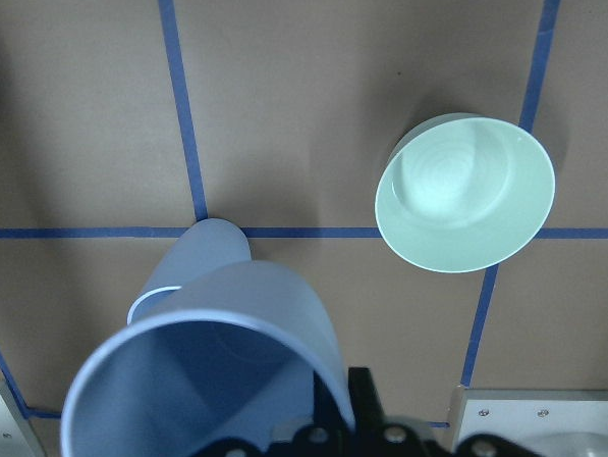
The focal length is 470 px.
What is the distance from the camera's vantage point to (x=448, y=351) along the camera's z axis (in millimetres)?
453

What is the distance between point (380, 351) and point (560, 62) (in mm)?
287

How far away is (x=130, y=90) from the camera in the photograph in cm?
33.6

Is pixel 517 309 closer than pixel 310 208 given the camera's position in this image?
No

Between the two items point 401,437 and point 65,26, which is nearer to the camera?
point 401,437

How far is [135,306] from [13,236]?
183 mm

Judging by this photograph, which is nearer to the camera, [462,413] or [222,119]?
[222,119]

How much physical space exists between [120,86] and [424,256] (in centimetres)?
25.0

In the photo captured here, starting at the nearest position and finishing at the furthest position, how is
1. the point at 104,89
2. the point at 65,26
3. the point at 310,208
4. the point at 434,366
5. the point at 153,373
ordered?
the point at 153,373 → the point at 65,26 → the point at 104,89 → the point at 310,208 → the point at 434,366

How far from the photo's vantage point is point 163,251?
0.407 m

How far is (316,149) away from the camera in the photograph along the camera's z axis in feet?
1.156

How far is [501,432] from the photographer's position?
49.7cm

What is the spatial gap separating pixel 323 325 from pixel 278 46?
220 mm

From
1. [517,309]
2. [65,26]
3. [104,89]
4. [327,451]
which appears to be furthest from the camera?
[517,309]

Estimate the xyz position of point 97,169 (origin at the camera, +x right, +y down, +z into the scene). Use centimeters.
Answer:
(-16.1, -4.6, 37.0)

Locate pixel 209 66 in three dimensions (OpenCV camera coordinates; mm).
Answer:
(-65, -111, 325)

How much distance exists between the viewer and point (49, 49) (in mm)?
323

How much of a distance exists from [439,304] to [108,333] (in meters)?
0.315

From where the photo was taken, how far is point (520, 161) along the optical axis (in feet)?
1.080

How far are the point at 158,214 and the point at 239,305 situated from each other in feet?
0.902

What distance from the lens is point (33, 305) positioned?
44.7 cm

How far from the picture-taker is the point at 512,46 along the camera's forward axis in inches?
12.12

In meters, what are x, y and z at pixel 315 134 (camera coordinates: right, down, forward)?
(0.008, -0.069, 0.346)
